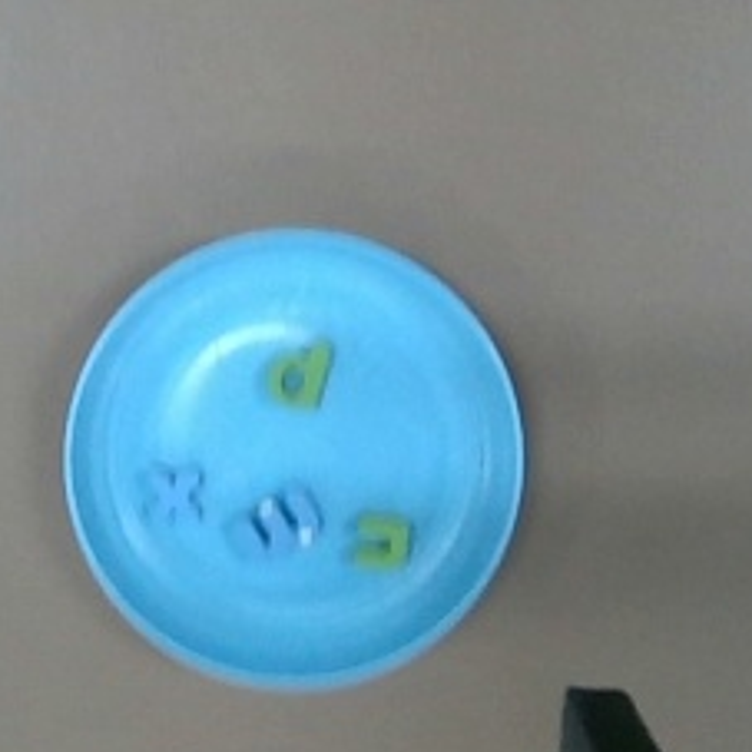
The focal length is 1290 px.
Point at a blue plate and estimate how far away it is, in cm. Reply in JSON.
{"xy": [293, 425], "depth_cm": 57.8}
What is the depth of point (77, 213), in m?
0.578
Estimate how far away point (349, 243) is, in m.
0.553
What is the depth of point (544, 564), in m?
0.585
